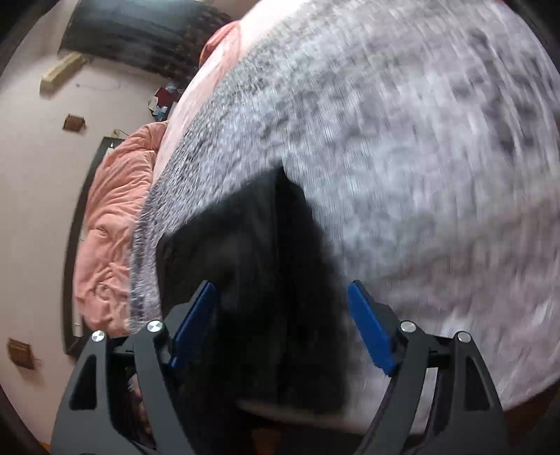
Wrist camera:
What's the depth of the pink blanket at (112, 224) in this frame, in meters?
0.797 m
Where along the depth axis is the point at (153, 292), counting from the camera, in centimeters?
59.7 cm
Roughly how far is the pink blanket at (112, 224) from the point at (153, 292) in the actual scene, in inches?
19.6 in
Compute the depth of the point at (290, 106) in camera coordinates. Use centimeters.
24.7 cm
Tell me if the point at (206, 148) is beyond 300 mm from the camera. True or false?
true
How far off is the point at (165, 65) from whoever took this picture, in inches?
80.2 in
